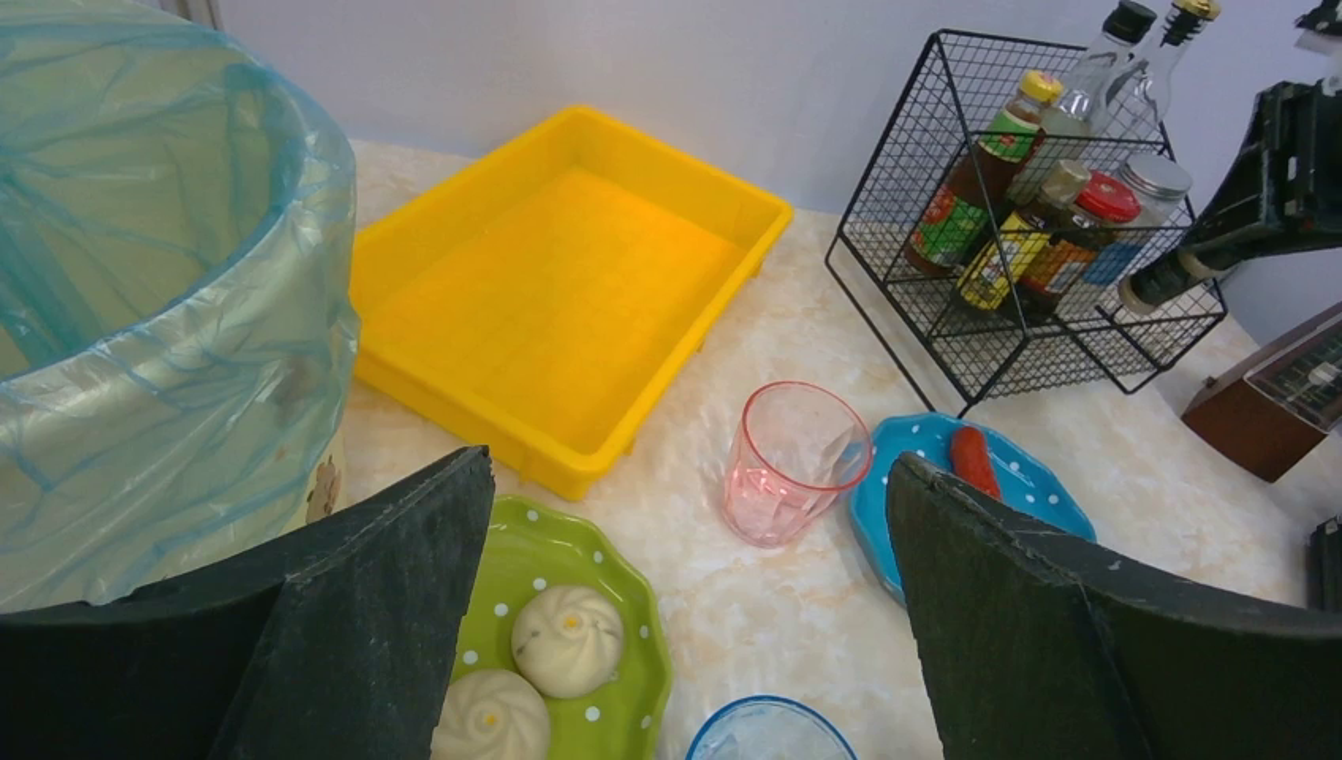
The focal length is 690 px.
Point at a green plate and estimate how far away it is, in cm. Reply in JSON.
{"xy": [546, 550], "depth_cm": 41.2}
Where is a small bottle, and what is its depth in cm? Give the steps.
Pixel: (962, 206)
Edges: (962, 157), (1007, 187)
Apparent size = sqrt((1007 - 962)**2 + (187 - 157)**2) = 54 px
Real size ~ 4.7 cm
Depth = focal length * real size / apparent size = 690 * 4.7 / 54 = 60.1 cm
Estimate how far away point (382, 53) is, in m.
0.625
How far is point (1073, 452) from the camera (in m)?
0.602
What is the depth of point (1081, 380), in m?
0.671
